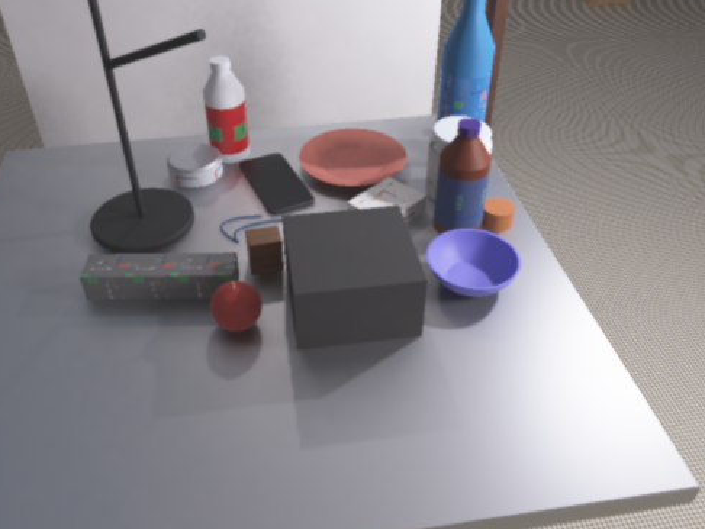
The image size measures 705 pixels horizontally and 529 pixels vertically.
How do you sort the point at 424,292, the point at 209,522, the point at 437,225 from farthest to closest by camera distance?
the point at 437,225
the point at 424,292
the point at 209,522

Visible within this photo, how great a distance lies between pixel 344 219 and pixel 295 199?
19.3 centimetres

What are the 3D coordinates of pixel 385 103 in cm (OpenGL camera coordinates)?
(7.0, 34.6, -146.2)

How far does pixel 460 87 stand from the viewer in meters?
1.023

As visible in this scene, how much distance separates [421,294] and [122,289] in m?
0.374

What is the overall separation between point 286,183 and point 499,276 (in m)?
0.362

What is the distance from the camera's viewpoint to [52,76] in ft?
4.250

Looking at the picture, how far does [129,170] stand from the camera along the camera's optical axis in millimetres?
921

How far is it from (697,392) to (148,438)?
4.347 ft

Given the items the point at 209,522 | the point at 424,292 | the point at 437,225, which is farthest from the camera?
the point at 437,225

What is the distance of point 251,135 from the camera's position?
117.9cm

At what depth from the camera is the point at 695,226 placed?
6.722 ft

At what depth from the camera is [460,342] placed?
816mm

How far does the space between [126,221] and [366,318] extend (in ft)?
1.321

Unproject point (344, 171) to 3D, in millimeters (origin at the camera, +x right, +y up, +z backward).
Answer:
(-13, 148, -1086)

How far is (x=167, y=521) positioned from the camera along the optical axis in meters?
0.643

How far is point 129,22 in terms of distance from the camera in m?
1.255

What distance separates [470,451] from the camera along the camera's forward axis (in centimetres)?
70.4

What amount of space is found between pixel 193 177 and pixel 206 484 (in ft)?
1.688

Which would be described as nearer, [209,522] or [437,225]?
[209,522]

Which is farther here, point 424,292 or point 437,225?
point 437,225

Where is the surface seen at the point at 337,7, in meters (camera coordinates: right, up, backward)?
(-0.029, 0.497, -1.308)
